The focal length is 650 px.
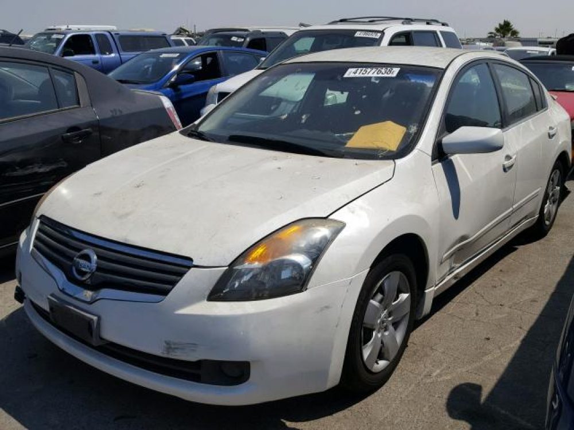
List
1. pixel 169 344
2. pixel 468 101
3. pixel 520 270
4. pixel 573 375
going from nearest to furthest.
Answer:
pixel 573 375
pixel 169 344
pixel 468 101
pixel 520 270

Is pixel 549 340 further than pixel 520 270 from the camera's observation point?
No

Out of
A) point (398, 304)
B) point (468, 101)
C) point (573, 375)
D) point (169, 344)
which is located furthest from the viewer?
point (468, 101)

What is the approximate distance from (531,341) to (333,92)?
183 centimetres

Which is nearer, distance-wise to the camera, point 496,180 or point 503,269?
point 496,180

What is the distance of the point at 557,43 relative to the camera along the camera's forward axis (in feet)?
42.5

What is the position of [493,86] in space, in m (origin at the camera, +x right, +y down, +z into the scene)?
(1.36, -0.85, 4.29)

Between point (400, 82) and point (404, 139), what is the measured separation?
0.50m

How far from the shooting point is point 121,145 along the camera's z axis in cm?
497

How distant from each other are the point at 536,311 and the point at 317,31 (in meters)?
5.43

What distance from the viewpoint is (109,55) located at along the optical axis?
1642 centimetres

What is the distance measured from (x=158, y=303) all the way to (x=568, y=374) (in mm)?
1481

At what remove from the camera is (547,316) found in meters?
3.94

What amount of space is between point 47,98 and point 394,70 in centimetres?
250

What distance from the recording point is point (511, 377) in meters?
3.25

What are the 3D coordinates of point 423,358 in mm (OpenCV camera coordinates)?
(718, 754, 3416)

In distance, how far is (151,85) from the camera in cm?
863

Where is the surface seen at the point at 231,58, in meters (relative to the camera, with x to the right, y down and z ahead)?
(-0.86, -2.42, 10.01)

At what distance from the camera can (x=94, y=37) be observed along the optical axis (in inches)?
639

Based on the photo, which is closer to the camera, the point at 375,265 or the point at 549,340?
the point at 375,265

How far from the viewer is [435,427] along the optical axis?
2.84 meters

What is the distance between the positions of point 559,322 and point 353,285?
180cm

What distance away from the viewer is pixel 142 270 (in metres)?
2.63
